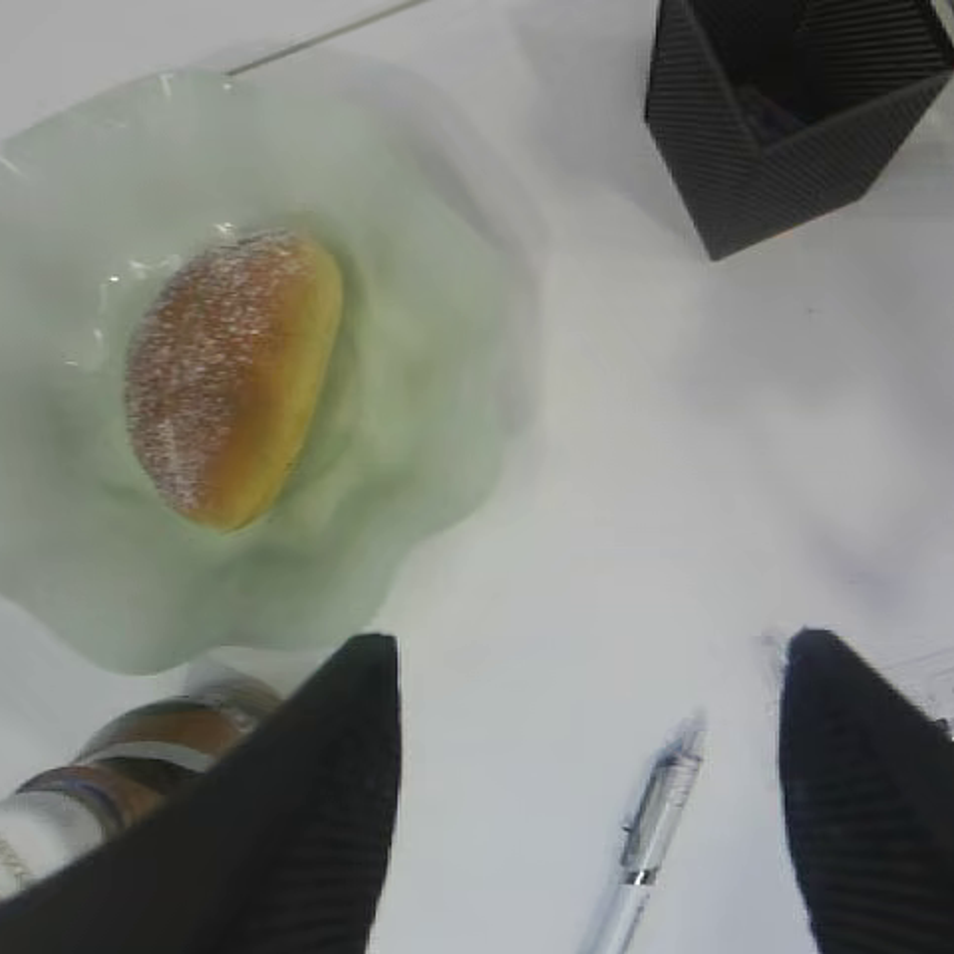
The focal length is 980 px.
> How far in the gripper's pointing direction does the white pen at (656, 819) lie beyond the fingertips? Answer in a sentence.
The remaining forward travel before the fingers are even with the white pen at (656, 819) is 19.2 centimeters.
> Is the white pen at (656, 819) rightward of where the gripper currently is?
Yes
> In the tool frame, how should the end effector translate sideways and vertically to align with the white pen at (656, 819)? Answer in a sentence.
The in-plane displacement from the gripper axis to the white pen at (656, 819) amounts to 2.8 centimeters right and 19.0 centimeters down.
